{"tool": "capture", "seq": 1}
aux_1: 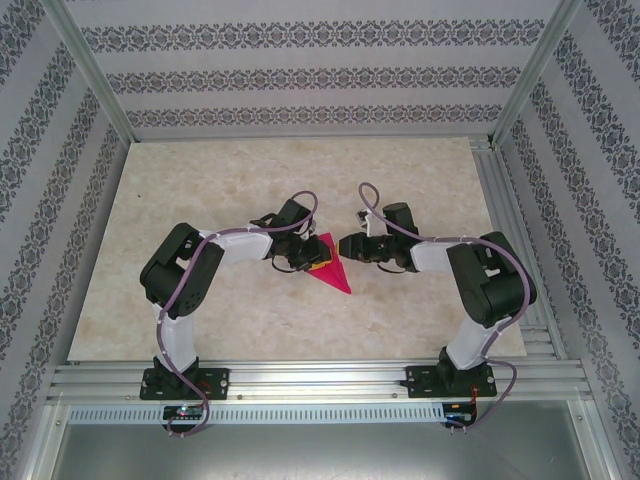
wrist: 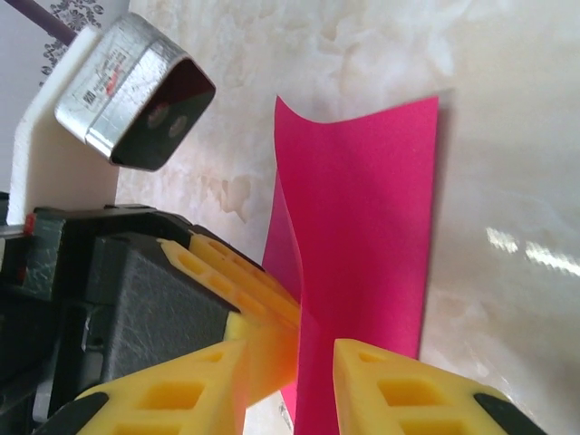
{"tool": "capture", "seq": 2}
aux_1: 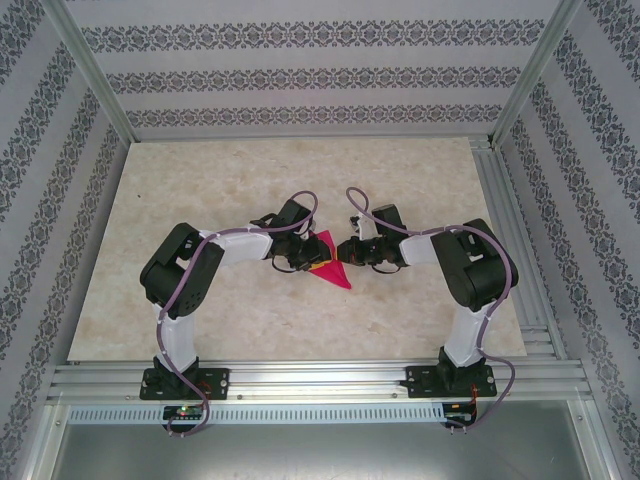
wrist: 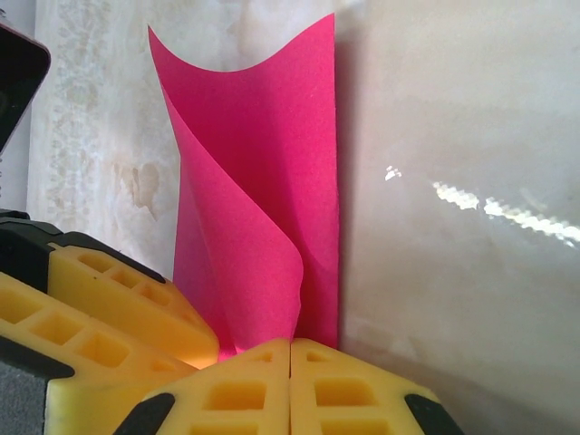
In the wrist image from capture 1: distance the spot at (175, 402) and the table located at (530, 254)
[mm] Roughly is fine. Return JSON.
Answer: {"estimate_mm": 98}
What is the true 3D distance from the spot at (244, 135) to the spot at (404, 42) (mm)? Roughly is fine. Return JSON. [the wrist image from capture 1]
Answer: {"estimate_mm": 118}
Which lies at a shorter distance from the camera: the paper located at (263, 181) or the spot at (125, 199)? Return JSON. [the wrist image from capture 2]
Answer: {"estimate": "paper located at (263, 181)"}
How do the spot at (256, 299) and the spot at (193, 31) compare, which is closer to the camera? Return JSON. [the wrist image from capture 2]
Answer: {"estimate": "spot at (256, 299)"}
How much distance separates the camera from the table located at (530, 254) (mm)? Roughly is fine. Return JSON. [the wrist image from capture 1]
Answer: {"estimate_mm": 98}
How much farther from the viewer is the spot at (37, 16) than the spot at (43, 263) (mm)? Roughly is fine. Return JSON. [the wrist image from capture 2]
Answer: {"estimate_mm": 384}
